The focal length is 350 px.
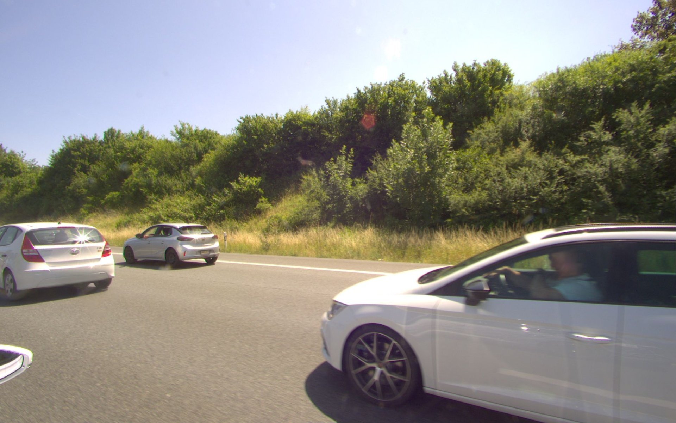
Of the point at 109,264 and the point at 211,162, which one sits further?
the point at 211,162

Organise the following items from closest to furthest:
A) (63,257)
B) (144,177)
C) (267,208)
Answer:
(63,257), (267,208), (144,177)

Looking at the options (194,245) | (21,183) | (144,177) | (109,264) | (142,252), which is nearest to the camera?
(109,264)

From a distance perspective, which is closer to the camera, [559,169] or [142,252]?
[142,252]

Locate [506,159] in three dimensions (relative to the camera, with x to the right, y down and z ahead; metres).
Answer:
(7.86, -2.62, 16.15)

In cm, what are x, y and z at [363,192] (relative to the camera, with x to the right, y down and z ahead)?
(150, -145, 2067)

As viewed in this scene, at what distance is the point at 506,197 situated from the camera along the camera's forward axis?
1483 cm

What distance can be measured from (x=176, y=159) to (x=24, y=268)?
3337cm

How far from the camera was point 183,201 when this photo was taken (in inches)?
1208

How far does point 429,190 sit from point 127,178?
123 feet

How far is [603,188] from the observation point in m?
12.3

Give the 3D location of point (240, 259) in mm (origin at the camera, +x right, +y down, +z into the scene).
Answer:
(-3917, 1593, 13808)

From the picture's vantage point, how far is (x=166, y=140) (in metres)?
39.4

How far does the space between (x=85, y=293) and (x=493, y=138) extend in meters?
18.2

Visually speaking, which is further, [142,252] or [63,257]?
[142,252]

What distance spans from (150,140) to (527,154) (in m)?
42.8

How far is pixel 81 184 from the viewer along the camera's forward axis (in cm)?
4213

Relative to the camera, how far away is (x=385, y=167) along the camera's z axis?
72.2 feet

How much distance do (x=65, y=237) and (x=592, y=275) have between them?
31.9 ft

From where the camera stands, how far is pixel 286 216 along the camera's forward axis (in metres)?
22.1

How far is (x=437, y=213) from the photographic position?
54.1 feet

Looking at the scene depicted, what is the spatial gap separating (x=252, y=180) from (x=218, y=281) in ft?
61.1

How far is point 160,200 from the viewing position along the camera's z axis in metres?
34.2
